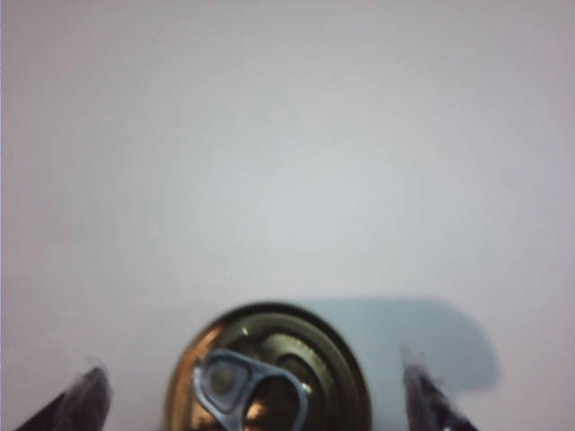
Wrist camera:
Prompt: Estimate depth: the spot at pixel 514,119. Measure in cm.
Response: 16.6

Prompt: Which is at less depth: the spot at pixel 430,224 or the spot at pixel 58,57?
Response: spot at pixel 430,224

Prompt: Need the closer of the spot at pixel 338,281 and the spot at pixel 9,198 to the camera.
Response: spot at pixel 338,281

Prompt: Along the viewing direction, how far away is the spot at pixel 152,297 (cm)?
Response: 15.9

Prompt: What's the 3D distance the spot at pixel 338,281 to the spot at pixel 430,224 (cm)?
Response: 4.1

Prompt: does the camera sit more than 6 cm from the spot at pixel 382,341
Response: yes

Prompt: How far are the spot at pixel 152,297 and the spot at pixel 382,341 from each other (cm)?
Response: 8.8

